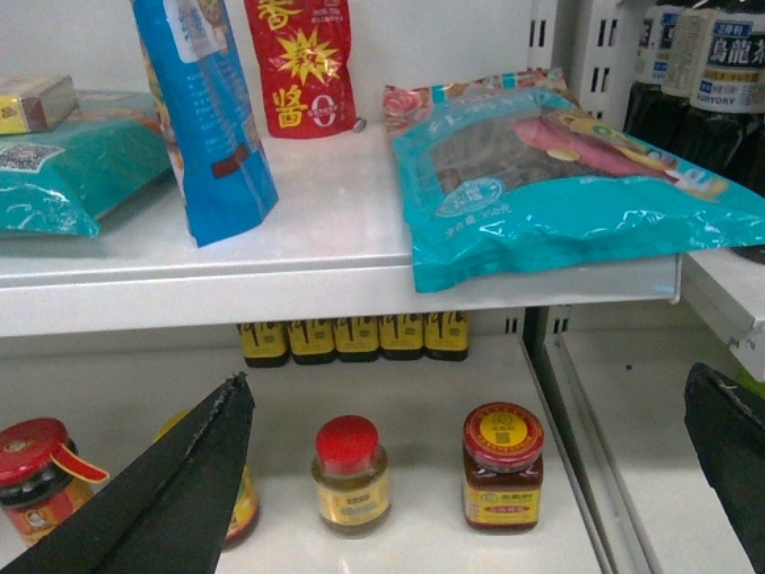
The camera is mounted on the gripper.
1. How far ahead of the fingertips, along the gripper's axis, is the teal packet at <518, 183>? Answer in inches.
8.8in
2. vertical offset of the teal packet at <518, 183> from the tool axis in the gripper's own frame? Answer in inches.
Down by 1.5in
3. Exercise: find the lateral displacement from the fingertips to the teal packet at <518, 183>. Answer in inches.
Right by 2.1in
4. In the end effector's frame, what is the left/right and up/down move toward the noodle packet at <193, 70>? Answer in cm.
Left by 12.9cm / up by 2.3cm
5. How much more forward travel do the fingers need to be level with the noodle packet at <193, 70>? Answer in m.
0.232m
